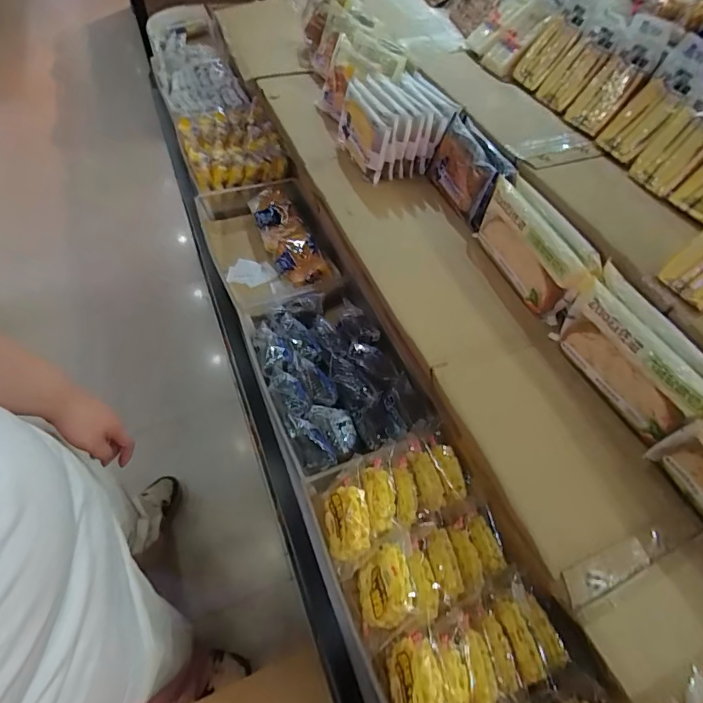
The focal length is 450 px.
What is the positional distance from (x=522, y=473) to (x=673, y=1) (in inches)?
24.97

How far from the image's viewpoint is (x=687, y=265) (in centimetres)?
46.9

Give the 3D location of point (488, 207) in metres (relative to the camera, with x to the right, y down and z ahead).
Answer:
(0.189, -0.199, 0.630)

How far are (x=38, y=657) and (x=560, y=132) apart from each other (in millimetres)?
836

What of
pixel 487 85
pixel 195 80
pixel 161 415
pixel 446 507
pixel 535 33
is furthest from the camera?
pixel 161 415

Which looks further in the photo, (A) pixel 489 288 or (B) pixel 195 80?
(B) pixel 195 80

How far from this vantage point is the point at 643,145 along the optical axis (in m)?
0.60

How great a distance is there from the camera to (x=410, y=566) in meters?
0.50

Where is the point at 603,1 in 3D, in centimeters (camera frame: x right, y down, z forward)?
(35.4, -49.2, 64.0)

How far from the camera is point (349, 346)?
26.85 inches

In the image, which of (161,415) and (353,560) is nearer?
(353,560)

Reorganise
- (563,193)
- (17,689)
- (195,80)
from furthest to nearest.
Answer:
(195,80)
(563,193)
(17,689)

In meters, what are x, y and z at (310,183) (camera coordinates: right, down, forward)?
(-0.068, -0.280, 0.757)

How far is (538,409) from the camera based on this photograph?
0.51 metres

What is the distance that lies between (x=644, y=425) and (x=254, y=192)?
79.1 cm

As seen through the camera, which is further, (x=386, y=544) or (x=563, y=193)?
(x=563, y=193)

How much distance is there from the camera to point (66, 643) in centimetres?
34.3

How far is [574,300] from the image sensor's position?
54.1 centimetres

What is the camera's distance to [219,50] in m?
1.34

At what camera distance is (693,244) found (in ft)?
1.54

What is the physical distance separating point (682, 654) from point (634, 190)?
521mm

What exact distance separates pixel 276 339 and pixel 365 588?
0.36 meters

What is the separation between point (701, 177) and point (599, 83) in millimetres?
205
